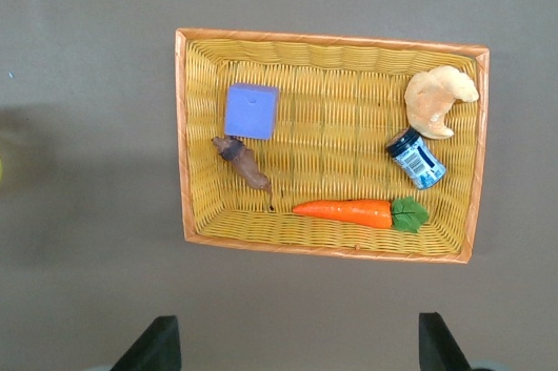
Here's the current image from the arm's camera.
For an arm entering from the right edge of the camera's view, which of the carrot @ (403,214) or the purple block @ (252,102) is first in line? the carrot
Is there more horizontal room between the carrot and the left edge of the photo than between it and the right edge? yes
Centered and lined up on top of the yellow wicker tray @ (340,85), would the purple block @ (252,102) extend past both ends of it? no
